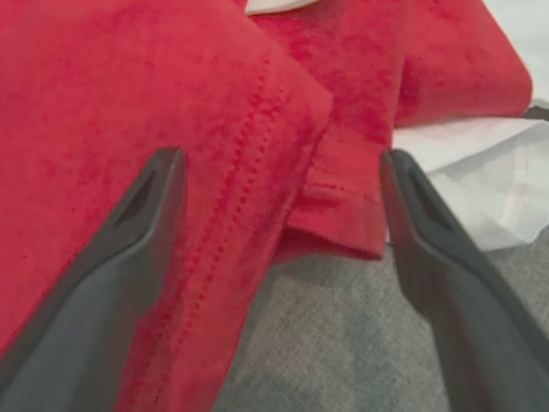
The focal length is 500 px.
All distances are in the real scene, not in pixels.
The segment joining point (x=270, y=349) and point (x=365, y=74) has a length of 0.09m.
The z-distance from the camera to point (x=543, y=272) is 0.17m.
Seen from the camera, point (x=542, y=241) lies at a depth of 0.17m.
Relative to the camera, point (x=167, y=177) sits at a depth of 0.10m.
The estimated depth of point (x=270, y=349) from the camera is 0.15m.
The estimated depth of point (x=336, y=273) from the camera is 0.16m.
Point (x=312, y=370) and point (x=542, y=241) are 0.09m apart.
